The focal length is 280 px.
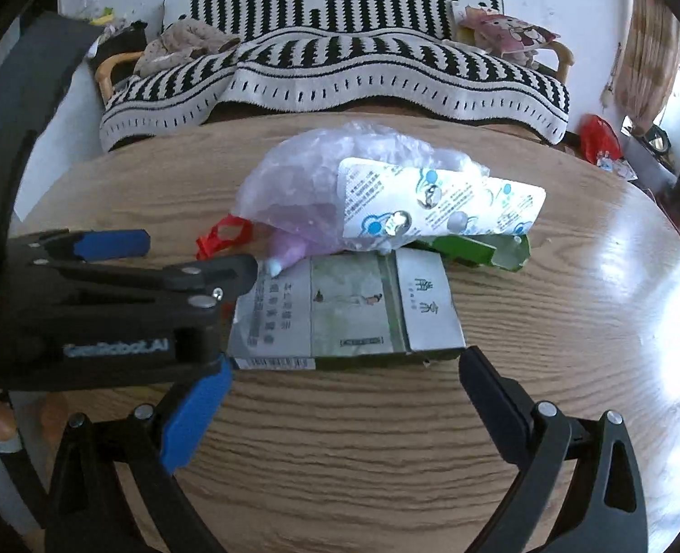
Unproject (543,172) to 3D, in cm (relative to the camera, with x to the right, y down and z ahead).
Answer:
(21.9, -11.2, 22.7)

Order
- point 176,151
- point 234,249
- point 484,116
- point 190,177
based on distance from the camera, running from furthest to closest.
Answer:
point 484,116 > point 176,151 > point 190,177 > point 234,249

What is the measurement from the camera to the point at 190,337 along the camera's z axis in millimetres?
63

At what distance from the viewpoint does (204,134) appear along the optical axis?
0.282 meters

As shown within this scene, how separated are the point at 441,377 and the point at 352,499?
0.067 meters

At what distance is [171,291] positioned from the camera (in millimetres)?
73

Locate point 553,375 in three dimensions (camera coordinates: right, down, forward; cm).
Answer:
(11.4, 5.3, 11.0)

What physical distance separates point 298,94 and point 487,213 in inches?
27.40

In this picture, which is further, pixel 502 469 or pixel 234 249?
pixel 234 249

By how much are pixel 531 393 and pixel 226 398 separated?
0.147 m

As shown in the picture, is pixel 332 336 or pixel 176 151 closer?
pixel 332 336

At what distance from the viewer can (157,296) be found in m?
0.064

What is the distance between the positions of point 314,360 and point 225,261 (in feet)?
0.183

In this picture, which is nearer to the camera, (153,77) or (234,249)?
(234,249)

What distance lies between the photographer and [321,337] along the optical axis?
0.382ft

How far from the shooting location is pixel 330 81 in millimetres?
601

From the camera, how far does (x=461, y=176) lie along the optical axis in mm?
106

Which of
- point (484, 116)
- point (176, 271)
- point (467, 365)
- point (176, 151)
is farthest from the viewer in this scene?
point (484, 116)

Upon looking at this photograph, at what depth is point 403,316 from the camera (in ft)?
0.392

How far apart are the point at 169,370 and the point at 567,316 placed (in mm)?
198

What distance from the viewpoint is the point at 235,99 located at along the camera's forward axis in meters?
0.596

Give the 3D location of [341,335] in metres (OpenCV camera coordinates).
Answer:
(0.001, 0.025, 0.117)

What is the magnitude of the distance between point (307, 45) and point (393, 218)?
795 millimetres
